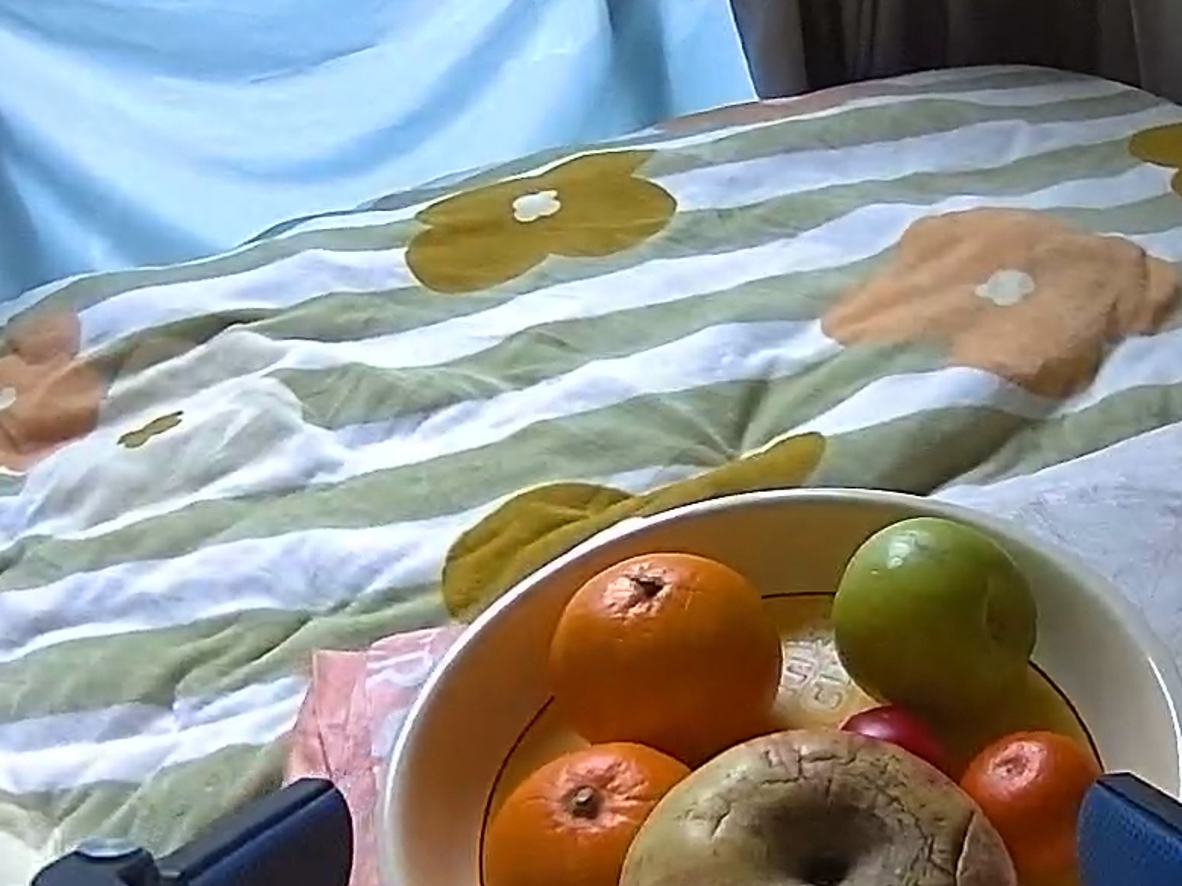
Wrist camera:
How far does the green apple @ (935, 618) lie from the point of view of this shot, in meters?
~0.278 meters
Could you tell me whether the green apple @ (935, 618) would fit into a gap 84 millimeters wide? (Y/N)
Y
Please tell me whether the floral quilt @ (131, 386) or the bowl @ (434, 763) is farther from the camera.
The floral quilt
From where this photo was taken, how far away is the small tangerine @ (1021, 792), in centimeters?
~24.5 centimeters
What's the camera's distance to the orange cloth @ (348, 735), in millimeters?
~325 millimeters
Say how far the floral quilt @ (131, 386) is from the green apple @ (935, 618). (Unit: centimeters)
~90.9 centimeters
